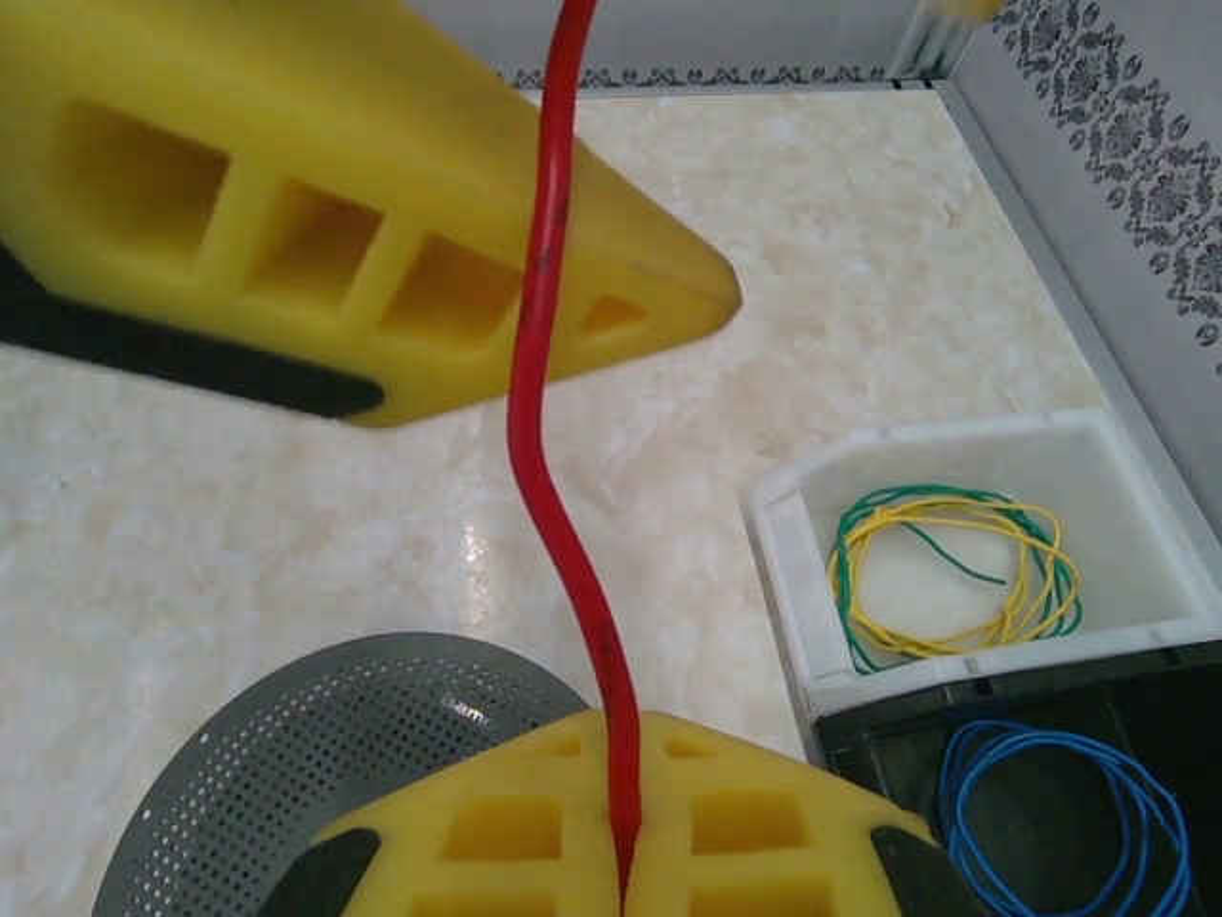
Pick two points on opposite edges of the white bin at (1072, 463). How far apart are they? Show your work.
True size ≈ 19.1 cm
Edge pixels: (772, 587), (1167, 507)
Size in the image = √((1167 - 772)² + (587 - 507)²) = 403 px
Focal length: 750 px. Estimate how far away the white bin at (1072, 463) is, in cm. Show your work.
Depth = focal length × true size / size in the image = 750 × 19.1 / 403 = 35.5 cm
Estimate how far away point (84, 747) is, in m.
0.34
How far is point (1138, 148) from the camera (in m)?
0.50
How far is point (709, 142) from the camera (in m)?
0.57
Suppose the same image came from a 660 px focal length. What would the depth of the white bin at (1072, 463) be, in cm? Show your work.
Depth = focal length × true size / size in the image = 660 × 19.1 / 403 = 31.3 cm
